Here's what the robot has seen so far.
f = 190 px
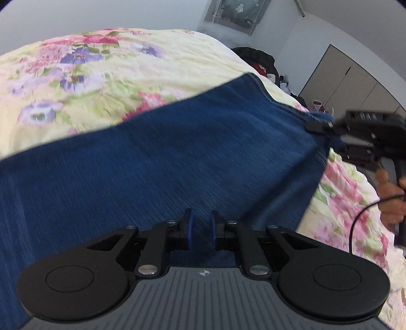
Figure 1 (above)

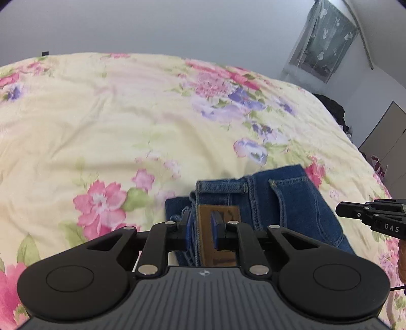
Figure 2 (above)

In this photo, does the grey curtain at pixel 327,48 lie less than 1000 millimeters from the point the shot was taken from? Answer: no
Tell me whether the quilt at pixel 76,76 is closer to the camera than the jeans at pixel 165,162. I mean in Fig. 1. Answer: no
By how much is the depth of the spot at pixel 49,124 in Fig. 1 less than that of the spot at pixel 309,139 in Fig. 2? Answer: 274 millimeters
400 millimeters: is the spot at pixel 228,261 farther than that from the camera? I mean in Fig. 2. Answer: no
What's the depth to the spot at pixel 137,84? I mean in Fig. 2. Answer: 403 millimeters
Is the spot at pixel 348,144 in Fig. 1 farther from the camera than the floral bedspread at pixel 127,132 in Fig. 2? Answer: no
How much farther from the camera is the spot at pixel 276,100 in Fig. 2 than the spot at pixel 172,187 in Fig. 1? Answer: 407 millimeters
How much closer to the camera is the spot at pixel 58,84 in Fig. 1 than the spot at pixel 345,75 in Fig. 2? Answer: 1670 millimeters
